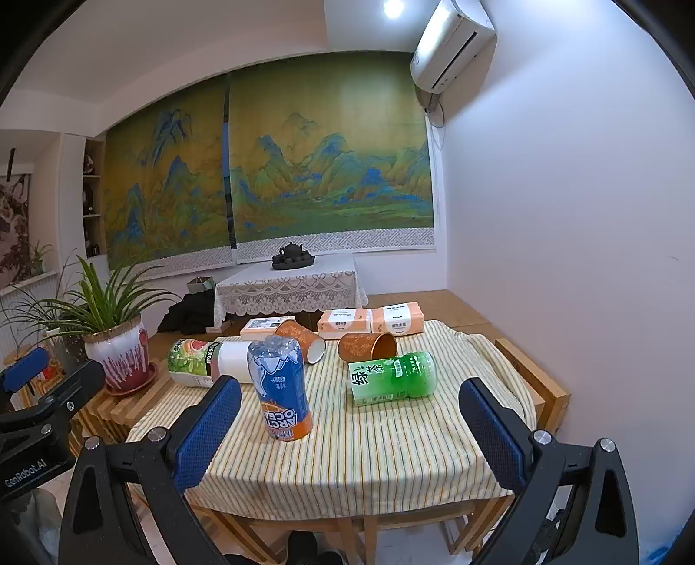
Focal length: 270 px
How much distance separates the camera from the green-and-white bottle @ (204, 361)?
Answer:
37.0 centimetres
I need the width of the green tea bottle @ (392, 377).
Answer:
5.9 centimetres
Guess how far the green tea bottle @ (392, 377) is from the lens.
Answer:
34.2 centimetres
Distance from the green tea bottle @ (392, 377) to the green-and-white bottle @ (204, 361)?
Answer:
28.7 centimetres
